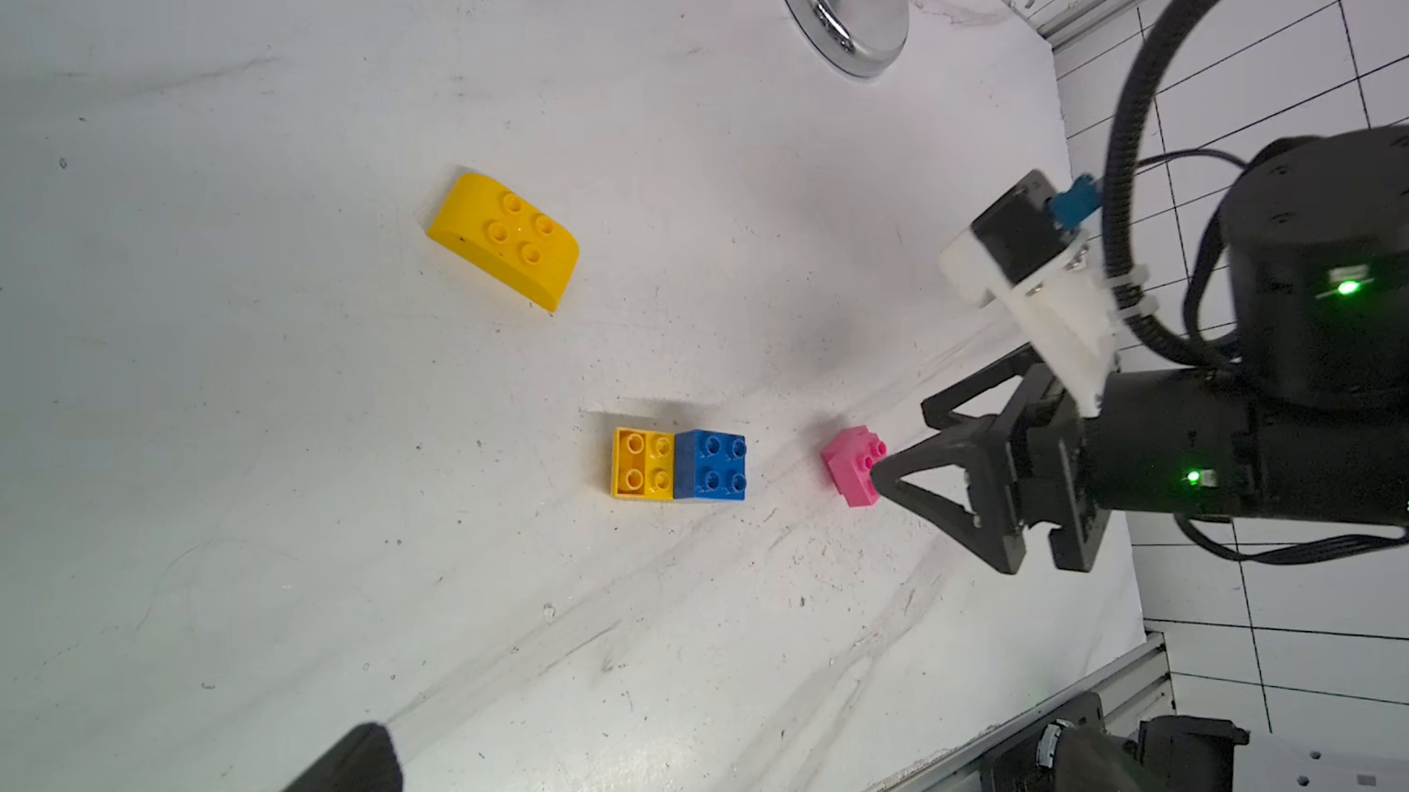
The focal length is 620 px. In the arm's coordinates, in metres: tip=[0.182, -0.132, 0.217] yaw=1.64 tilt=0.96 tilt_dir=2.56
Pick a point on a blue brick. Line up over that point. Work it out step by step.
Blue brick: pixel (705, 455)
Going straight down, the gripper lands at: (399, 641)
Offset right in the picture ≈ 0.119 m
Offset up in the picture ≈ 0.076 m
Picture right, in the arm's axes = (cos(yaw), sin(yaw)) = (cos(1.64), sin(1.64)) = (-0.069, 0.998)
Picture up, in the arm's axes = (-sin(yaw), cos(yaw)) = (-0.998, -0.069)
Move = offset right × picture right + offset up × picture up = 0.119 × (-0.069, 0.998) + 0.076 × (-0.998, -0.069) = (-0.084, 0.114) m
Goal = tip + move = (0.182, -0.132) + (-0.084, 0.114) = (0.098, -0.018) m
Distance to move = √((-0.084)² + 0.114²) = 0.142 m
Lined up already (within 0.02 m)? 0.142 ≥ 0.02, so no
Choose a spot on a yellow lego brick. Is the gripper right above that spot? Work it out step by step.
Yellow lego brick: pixel (491, 228)
Going straight down, the gripper lands at: (399, 641)
Offset right in the picture ≈ 0.013 m
Offset up in the picture ≈ 0.162 m
Picture right, in the arm's axes = (cos(yaw), sin(yaw)) = (cos(1.64), sin(1.64)) = (-0.069, 0.998)
Picture up, in the arm's axes = (-sin(yaw), cos(yaw)) = (-0.998, -0.069)
Move = offset right × picture right + offset up × picture up = 0.013 × (-0.069, 0.998) + 0.162 × (-0.998, -0.069) = (-0.163, 0.002) m
Goal = tip + move = (0.182, -0.132) + (-0.163, 0.002) = (0.019, -0.130) m
Distance to move = √((-0.163)² + 0.002²) = 0.163 m
Lined up (within 0.02 m)? 0.163 ≥ 0.02, so no
